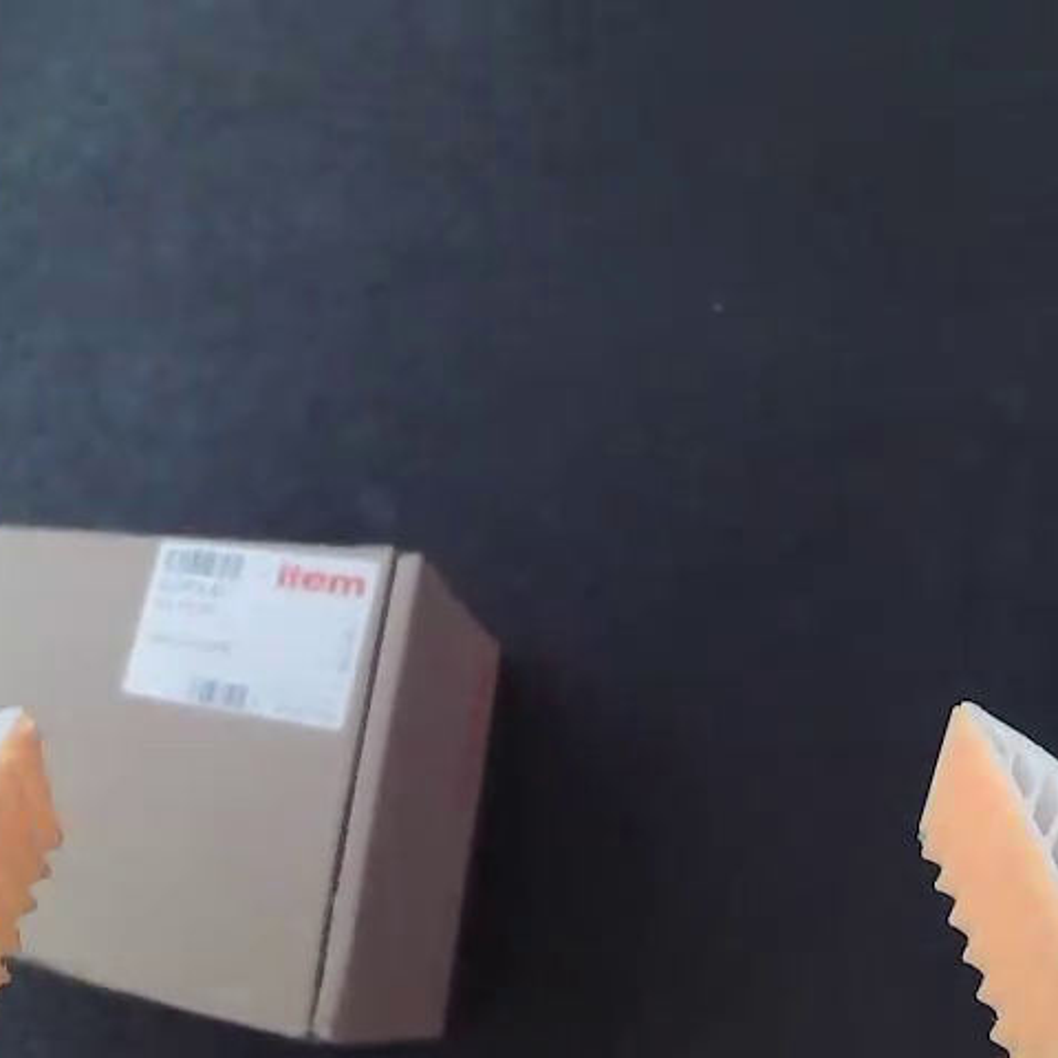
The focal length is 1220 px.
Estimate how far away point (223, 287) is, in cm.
49.2
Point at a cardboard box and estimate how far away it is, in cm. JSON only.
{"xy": [263, 715], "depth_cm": 30.7}
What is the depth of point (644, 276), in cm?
43.7
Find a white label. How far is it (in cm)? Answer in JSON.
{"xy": [247, 629], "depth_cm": 31.8}
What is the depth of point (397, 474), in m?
0.433
